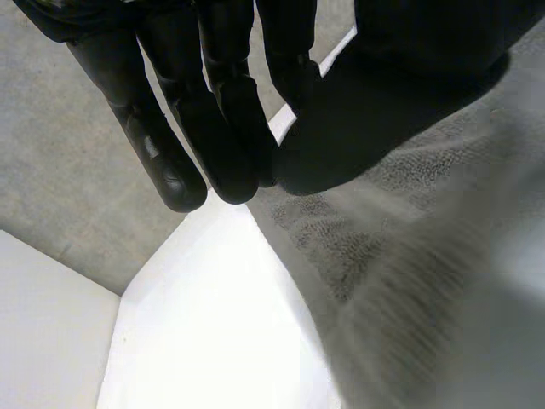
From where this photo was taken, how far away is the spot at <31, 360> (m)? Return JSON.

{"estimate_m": 0.434}

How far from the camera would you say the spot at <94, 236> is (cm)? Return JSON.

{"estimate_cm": 64.5}

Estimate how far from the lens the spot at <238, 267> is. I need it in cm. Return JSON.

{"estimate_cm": 40.3}

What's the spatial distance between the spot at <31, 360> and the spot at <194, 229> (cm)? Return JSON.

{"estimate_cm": 29.0}

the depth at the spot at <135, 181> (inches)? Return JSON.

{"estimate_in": 25.2}

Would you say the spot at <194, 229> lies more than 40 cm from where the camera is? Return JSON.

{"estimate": true}

